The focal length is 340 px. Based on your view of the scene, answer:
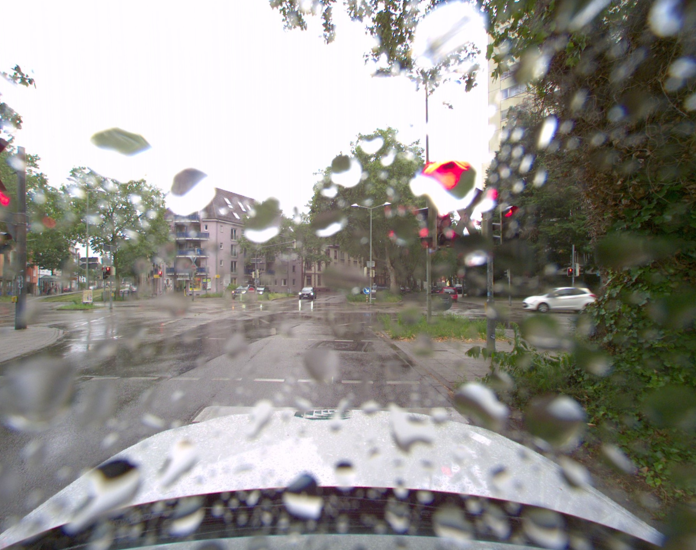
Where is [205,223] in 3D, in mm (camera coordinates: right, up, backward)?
(-22810, 8115, -51775)

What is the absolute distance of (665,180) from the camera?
25.3m

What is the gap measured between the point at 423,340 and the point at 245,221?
2009 inches

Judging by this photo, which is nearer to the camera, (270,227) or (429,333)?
(429,333)

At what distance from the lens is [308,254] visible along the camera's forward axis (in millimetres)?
63715

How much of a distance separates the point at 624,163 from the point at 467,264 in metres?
40.5

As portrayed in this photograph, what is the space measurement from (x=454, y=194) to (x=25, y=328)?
15.3 meters

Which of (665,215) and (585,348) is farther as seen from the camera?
(665,215)

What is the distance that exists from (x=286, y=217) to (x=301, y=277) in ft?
65.1

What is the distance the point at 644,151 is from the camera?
10.5 ft

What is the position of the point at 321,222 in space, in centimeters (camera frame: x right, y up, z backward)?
(-313, 566, -3727)

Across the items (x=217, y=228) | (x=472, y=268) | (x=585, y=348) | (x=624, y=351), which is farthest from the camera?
(x=217, y=228)

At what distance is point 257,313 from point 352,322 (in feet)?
28.4

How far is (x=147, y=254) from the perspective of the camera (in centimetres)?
3263

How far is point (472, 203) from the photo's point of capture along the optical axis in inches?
290

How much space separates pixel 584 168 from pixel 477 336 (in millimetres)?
6812

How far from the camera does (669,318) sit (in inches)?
972

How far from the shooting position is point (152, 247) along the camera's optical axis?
33.3 m

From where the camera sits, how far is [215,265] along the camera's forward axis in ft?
170

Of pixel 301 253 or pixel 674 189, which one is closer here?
pixel 674 189

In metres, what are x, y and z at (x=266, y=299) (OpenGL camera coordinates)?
(-8.65, -2.57, -34.45)

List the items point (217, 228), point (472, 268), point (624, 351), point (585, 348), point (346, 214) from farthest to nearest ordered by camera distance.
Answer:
point (217, 228) → point (472, 268) → point (346, 214) → point (585, 348) → point (624, 351)

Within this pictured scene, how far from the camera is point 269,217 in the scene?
175 ft
